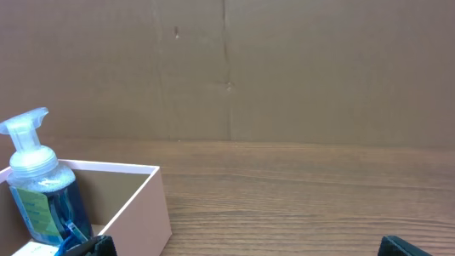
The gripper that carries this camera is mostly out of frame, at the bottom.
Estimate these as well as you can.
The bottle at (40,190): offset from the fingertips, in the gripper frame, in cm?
22.2 to the left, 9.3 down, 18.1 forward
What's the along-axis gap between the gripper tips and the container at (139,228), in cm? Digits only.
15.2
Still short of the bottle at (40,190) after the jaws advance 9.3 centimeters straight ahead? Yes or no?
yes
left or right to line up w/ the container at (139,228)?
left
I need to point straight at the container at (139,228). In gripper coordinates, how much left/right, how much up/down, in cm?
10.6 to the left, 11.8 down
